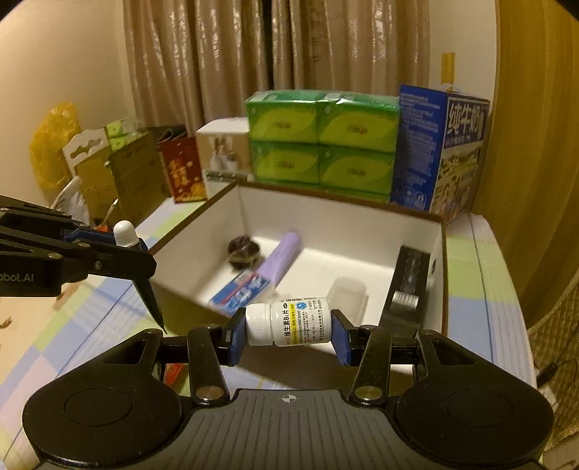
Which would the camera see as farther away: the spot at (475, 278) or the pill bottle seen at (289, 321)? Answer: The farther one is the spot at (475, 278).
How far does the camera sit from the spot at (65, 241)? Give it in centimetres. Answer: The camera is 14.3 cm from the spot at (65, 241).
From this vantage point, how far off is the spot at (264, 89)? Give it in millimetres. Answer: It's about 1232 mm away.
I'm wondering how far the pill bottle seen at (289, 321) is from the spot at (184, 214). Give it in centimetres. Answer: Roughly 53.7 cm in a straight line.
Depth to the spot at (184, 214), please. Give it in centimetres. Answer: The spot at (184, 214) sits about 59.1 cm away.
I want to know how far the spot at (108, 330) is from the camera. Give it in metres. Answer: That's 0.345 m.
